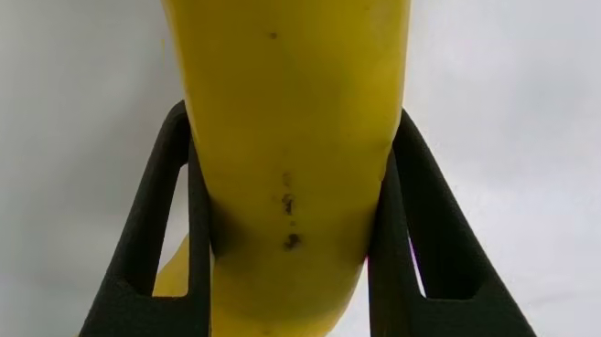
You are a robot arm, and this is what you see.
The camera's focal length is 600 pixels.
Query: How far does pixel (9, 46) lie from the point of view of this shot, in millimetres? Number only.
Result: 196
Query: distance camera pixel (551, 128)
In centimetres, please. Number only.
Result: 21.1
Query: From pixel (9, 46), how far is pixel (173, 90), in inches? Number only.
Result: 2.4
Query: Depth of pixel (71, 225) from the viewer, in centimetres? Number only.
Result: 22.2
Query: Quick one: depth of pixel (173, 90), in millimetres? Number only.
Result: 204
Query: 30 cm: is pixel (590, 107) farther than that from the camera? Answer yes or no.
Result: No
